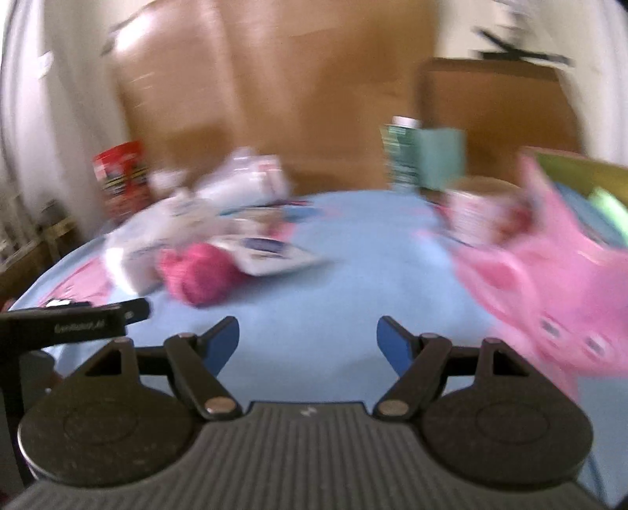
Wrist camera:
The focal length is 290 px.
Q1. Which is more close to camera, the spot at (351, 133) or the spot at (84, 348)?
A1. The spot at (84, 348).

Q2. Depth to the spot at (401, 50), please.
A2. 15.7 inches.

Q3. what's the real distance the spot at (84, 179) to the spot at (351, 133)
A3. 27.8 inches.

